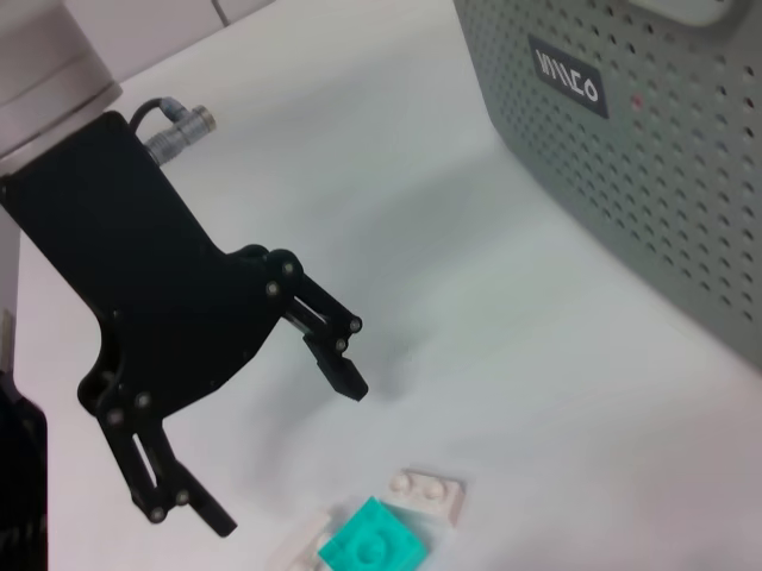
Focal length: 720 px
For the black label located at (569, 76) versus the block located at (435, 496) in the camera frame, the vertical direction is up.
The block located at (435, 496) is placed, relative to the black label located at (569, 76), to the left in this shot.
